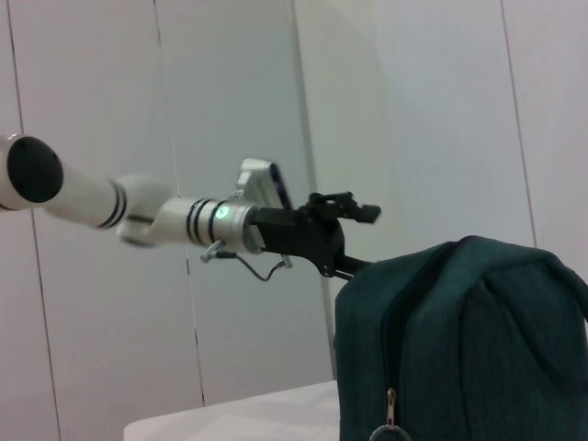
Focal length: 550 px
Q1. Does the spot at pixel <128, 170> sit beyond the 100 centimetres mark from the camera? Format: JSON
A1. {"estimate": true}

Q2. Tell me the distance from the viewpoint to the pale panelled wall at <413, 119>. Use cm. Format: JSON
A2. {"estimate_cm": 98.1}

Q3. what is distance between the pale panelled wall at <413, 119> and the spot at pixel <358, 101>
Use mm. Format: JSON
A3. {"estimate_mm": 211}

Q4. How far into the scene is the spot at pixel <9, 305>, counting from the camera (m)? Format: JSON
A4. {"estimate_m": 1.425}

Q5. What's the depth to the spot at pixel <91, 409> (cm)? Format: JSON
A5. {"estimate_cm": 145.4}

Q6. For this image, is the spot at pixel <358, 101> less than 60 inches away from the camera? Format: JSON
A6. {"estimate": true}

